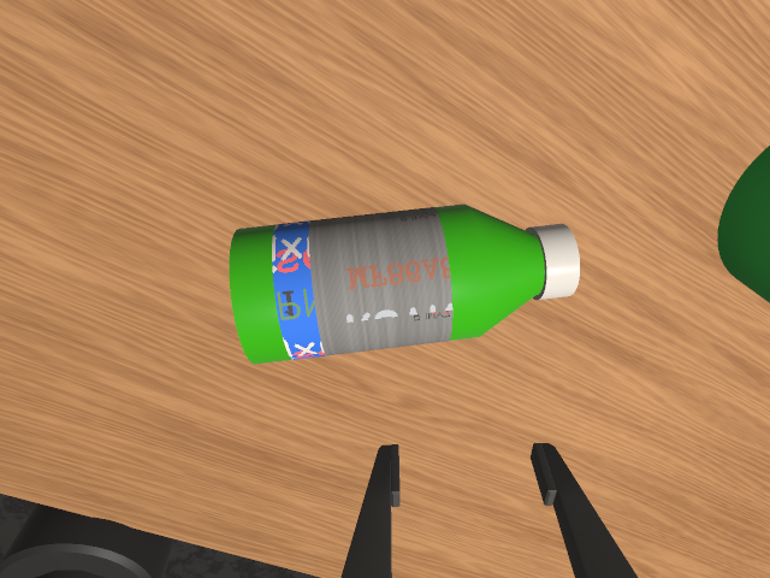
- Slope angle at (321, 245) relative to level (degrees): 62°
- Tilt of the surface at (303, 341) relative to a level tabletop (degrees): 15°
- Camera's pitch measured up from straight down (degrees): 29°
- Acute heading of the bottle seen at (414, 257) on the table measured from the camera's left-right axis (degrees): 5°
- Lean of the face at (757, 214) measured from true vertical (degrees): 3°
